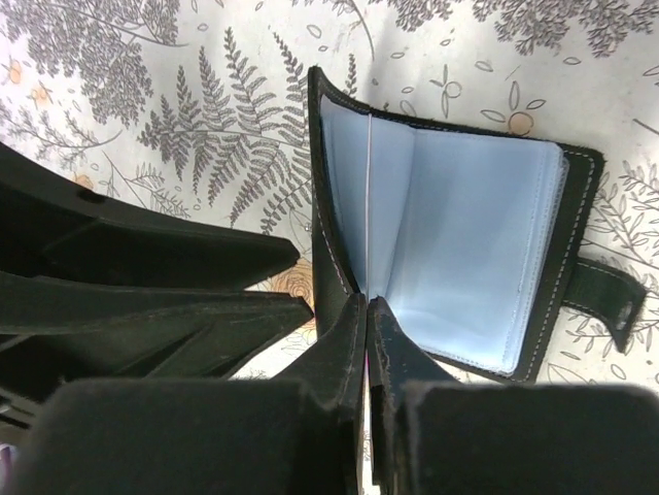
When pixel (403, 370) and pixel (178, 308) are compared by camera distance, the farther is pixel (178, 308).
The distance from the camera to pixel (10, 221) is 6.3 in.
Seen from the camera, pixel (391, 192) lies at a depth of 7.0 in.
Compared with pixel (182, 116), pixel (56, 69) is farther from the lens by 1.7 in.
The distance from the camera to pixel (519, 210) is 6.9 in.
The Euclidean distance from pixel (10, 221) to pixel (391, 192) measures 5.3 in.
